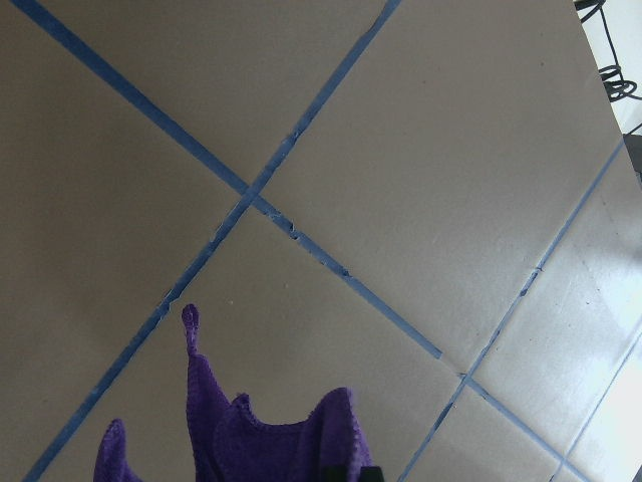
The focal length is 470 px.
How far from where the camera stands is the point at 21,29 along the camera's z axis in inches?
10.40

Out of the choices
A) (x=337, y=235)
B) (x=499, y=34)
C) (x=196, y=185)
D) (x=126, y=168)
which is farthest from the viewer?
(x=499, y=34)

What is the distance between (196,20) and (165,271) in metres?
0.18

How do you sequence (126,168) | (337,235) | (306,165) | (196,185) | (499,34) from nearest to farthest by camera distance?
(126,168), (196,185), (306,165), (337,235), (499,34)

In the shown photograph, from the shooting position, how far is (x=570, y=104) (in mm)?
565

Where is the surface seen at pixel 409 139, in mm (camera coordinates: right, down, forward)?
(84, -99, 442)

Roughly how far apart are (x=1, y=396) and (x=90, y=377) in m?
0.05

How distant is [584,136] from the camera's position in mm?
599

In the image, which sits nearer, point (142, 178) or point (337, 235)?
point (142, 178)

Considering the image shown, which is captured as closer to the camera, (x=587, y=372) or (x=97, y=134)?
(x=97, y=134)

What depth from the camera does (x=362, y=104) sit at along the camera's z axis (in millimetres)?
403

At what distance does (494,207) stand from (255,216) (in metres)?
0.30

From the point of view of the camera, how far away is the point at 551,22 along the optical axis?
1.667 ft

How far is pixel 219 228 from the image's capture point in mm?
361

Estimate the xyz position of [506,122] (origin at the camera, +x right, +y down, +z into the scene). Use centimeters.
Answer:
(20.2, -13.3, 51.0)

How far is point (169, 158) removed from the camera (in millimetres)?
327

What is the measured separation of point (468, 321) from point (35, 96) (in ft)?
1.61

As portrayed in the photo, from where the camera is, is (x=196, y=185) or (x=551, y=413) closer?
(x=196, y=185)

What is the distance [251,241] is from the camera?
37.9cm

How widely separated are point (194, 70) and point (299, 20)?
92 millimetres

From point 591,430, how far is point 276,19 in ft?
2.99

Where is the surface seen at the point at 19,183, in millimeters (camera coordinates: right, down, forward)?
(-184, -37, 283)

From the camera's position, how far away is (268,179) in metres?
0.37
